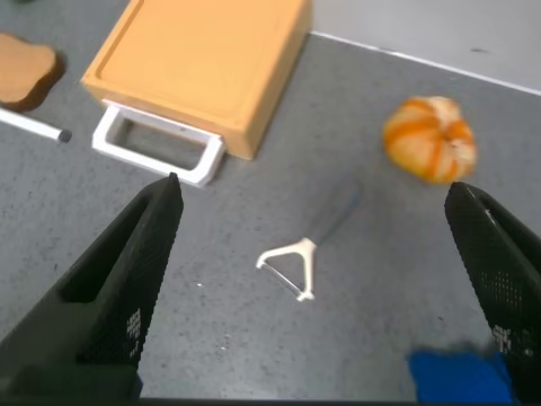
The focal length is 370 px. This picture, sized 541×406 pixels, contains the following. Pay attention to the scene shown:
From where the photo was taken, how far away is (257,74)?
1.286ft

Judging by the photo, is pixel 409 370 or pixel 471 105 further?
pixel 471 105

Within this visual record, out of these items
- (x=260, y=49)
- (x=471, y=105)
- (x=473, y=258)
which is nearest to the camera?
(x=473, y=258)

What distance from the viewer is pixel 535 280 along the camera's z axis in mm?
75

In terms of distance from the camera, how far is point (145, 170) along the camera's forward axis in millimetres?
453

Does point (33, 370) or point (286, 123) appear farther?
point (286, 123)

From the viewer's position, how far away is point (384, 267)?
391 millimetres

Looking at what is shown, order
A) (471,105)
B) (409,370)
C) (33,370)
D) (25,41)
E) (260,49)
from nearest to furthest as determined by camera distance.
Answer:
(33,370) → (409,370) → (260,49) → (471,105) → (25,41)

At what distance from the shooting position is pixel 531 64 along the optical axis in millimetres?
410

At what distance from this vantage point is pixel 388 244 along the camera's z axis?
39.8 cm

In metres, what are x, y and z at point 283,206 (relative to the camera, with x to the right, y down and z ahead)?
(0.016, 0.005, 0.422)

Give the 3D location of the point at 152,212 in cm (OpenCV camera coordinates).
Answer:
(-3.4, 0.3, 10.7)

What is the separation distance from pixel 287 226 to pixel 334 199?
0.06 meters

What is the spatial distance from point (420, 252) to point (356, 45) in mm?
284

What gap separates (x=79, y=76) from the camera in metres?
0.51

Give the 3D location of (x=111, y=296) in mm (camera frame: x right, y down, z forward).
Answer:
(-35, 21, 83)

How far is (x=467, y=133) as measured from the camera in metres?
0.41

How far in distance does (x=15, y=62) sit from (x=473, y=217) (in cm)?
59.2

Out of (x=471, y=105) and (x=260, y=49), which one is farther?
(x=471, y=105)

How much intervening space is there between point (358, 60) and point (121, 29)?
292 millimetres

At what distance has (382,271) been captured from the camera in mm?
390

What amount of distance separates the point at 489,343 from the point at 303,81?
36.7cm

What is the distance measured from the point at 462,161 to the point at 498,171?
0.06m
